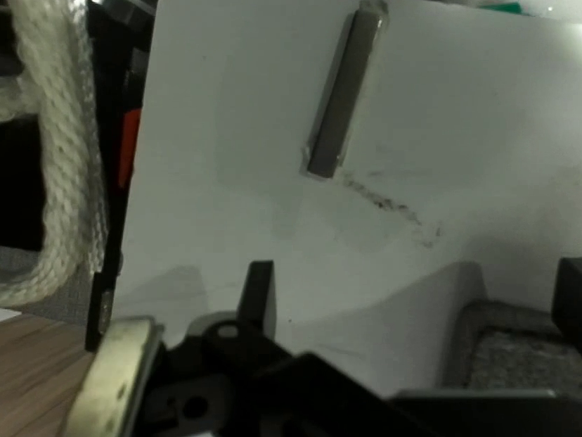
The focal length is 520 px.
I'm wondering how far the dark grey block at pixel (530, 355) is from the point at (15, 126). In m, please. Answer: Roughly 0.266 m.
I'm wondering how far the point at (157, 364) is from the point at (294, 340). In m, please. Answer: Roughly 0.097 m.
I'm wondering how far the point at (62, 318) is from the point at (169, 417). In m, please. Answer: Roughly 1.176 m.
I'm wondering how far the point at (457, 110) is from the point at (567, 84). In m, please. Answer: Roughly 0.037 m.
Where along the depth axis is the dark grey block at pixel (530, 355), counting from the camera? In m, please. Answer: Roughly 0.170 m.
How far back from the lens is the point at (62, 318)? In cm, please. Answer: Roughly 117.4 cm.
